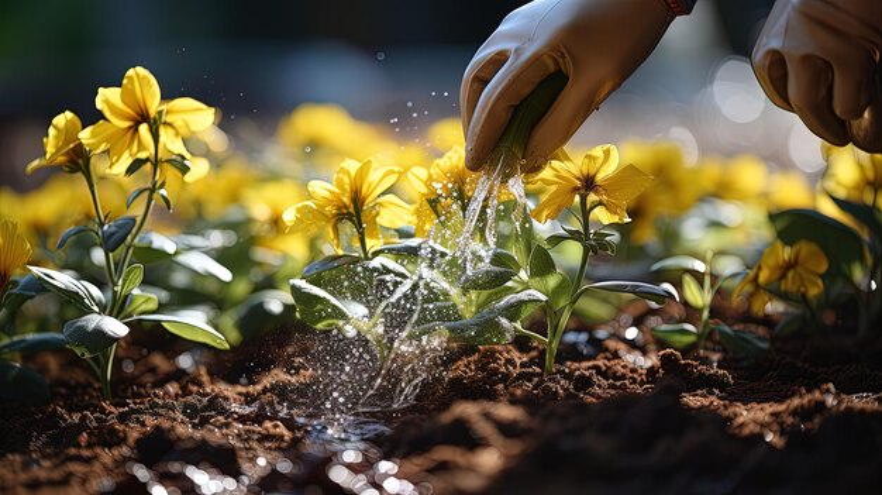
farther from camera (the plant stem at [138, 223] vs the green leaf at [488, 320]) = the plant stem
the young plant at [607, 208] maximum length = 145 mm
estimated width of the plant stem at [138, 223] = 6 mm
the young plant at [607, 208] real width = 101 mm
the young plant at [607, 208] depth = 1067 mm
